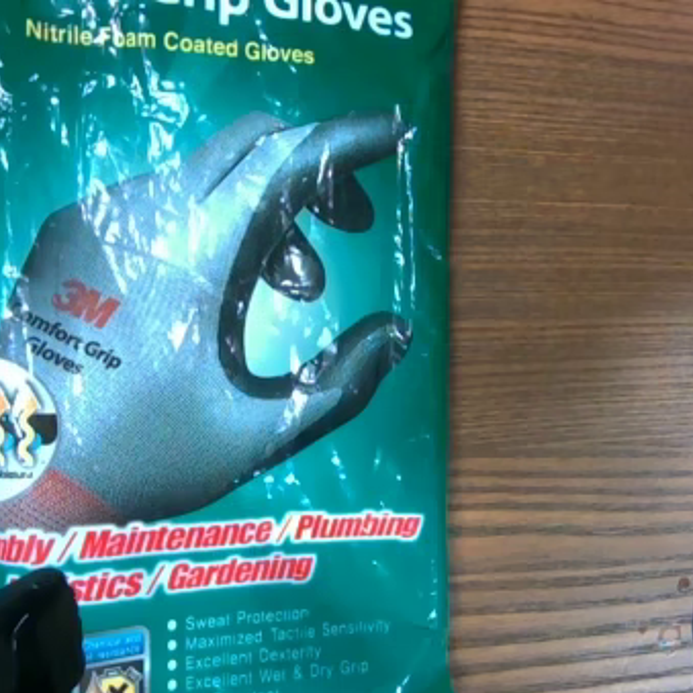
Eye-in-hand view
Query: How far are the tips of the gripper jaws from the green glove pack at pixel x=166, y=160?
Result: 4.5 inches
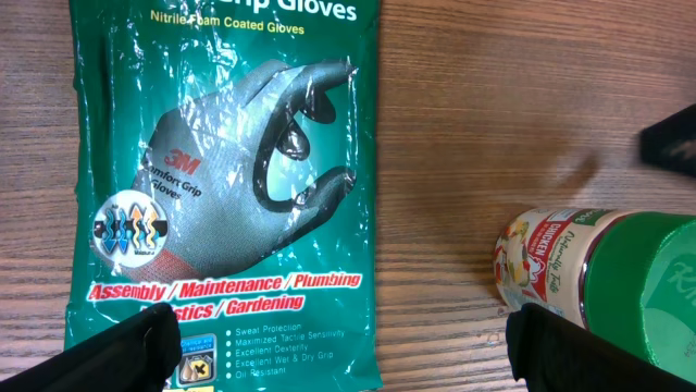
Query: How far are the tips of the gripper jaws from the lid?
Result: 4.3 inches
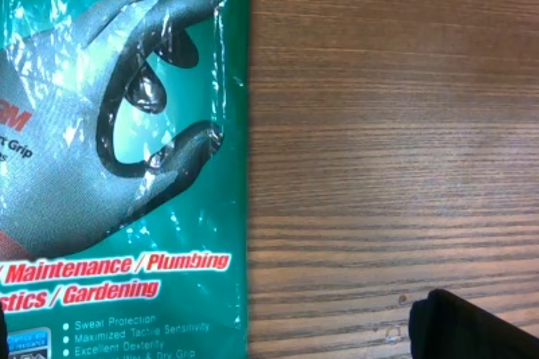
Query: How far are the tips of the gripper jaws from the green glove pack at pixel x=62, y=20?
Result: 4.5 inches
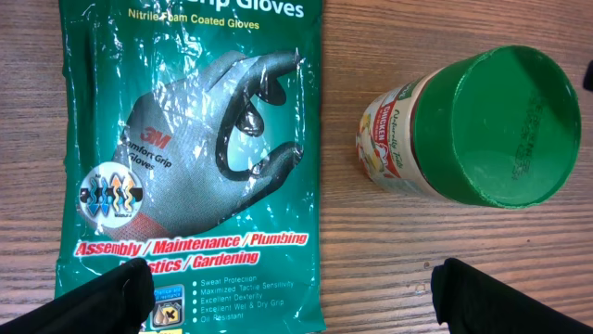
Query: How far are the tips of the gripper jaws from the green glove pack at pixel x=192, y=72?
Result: 4.5 inches
